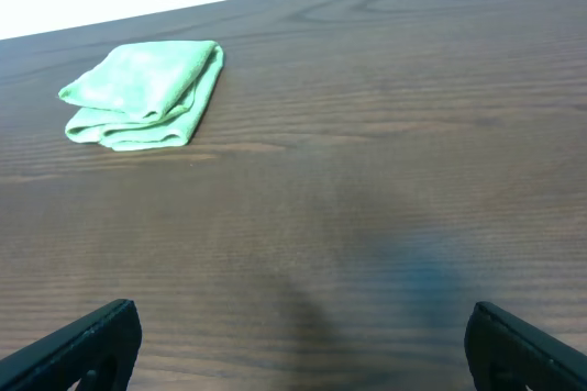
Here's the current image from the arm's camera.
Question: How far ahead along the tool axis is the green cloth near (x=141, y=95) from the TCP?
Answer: 29.1 cm

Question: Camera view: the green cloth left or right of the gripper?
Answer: Left

